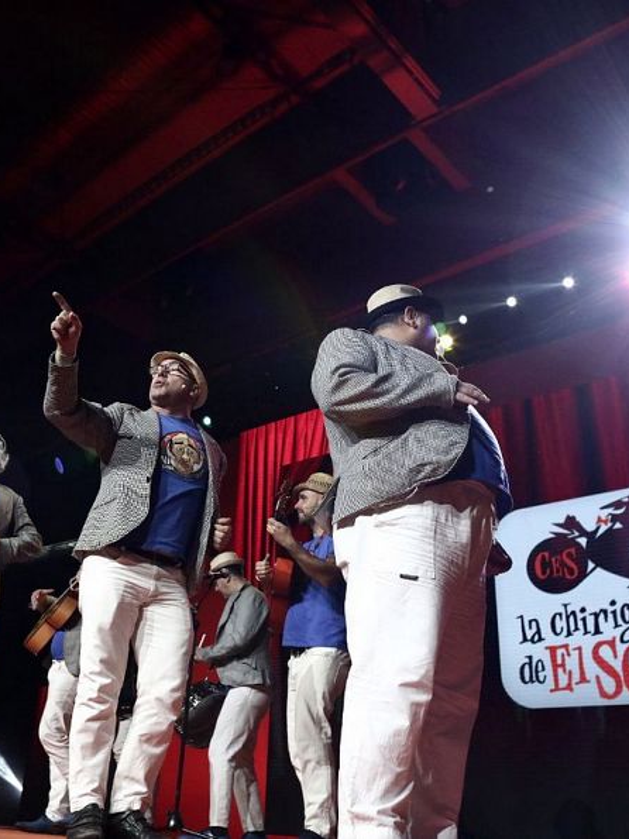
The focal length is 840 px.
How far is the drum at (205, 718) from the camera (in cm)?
468.4
